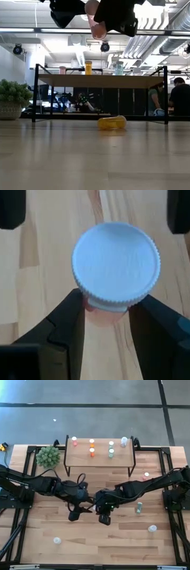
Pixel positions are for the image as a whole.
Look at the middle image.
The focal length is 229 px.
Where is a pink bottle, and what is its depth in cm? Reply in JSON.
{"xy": [114, 266], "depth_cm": 6.9}
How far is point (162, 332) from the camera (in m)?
0.07
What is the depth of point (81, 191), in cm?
30.6
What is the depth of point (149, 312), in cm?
7.8
